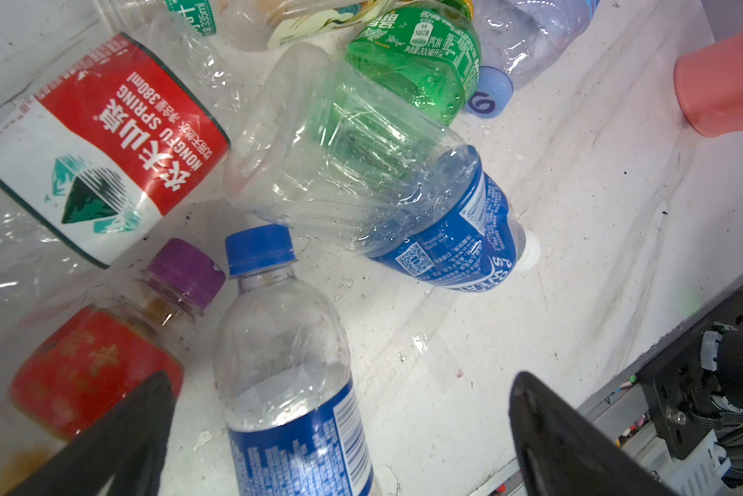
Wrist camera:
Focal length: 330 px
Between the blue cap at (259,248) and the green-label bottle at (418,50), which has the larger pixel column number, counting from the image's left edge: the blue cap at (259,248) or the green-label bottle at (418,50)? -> the green-label bottle
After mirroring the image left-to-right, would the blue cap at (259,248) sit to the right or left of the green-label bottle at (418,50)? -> right
